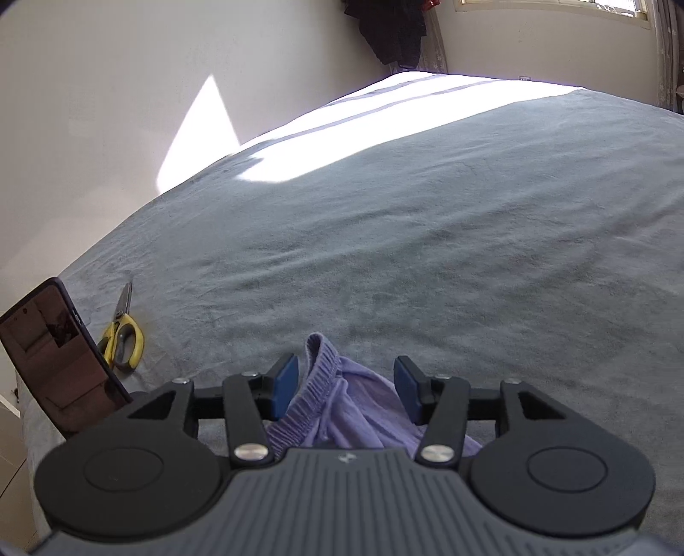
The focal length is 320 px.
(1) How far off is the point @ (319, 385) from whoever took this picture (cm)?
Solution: ~17.0 cm
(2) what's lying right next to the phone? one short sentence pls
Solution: A pair of scissors is lying next to the phone.
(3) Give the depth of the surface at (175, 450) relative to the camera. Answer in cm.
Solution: ~5.0 cm
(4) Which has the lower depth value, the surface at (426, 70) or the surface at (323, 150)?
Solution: the surface at (323, 150)
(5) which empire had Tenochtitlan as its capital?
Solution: the Aztec Empire
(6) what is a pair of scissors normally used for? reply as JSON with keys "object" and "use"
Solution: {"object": "scissors", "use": "cutting things like paper, fabric or thread"}
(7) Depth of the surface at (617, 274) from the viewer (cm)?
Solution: ~20.5 cm
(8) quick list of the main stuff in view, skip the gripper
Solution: phone, scissors, purple cloth, grey sheet, dark hanging cloth, window, curtain
